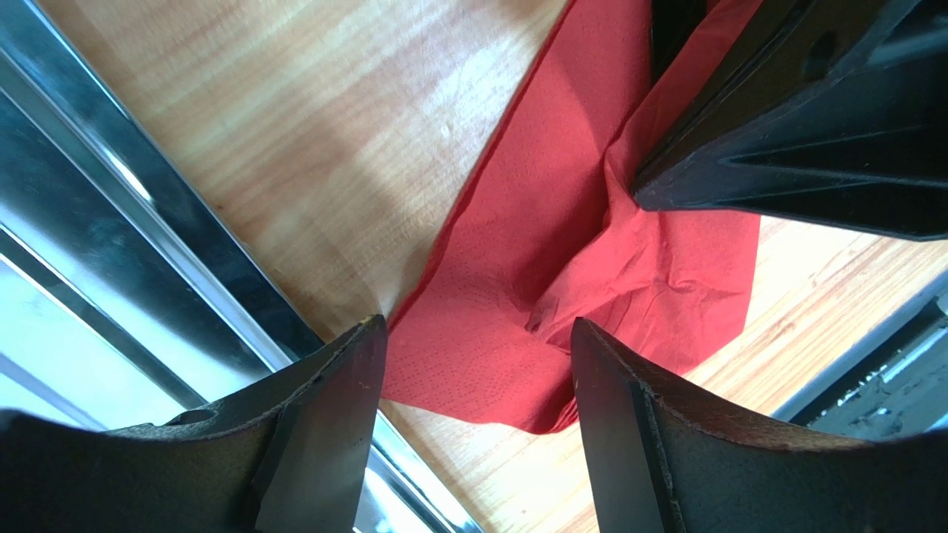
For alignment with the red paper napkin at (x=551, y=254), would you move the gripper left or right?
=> right
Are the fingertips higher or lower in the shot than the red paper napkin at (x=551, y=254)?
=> lower
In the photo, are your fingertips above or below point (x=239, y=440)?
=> above
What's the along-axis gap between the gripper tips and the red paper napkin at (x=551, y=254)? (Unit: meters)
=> ~0.031 meters
